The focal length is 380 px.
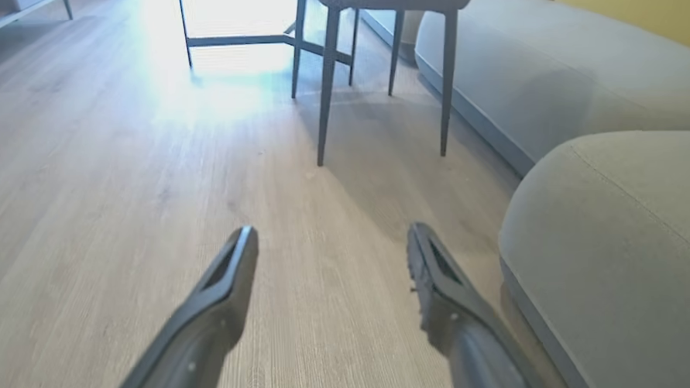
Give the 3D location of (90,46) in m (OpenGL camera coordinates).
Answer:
(-1.308, 0.756, -1.881)

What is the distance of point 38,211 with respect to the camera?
2.897ft

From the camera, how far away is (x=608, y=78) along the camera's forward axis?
0.80 m

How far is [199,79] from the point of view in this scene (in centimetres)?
158.5

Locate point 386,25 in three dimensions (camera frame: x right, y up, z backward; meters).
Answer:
(0.221, 0.900, -1.999)

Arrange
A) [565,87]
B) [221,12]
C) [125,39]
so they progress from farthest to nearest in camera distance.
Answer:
[221,12], [125,39], [565,87]

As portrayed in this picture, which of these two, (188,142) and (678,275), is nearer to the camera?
(678,275)

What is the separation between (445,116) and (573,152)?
23.63 inches

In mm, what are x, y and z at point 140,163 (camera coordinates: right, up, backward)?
(-582, 87, -1063)

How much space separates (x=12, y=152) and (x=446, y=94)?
129.6 centimetres

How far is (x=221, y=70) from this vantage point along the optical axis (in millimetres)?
1670

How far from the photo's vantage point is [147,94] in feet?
4.75

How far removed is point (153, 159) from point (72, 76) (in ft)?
2.88

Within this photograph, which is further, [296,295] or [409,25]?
[409,25]

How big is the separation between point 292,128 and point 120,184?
0.54 meters

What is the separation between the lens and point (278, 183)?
1018 mm

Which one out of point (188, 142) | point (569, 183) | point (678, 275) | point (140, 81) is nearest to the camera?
point (678, 275)

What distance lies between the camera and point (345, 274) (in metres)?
0.77

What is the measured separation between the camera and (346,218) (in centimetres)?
91.5

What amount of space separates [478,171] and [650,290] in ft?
2.34

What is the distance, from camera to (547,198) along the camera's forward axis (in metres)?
0.57

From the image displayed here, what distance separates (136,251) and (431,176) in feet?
2.50

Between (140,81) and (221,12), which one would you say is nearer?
(140,81)
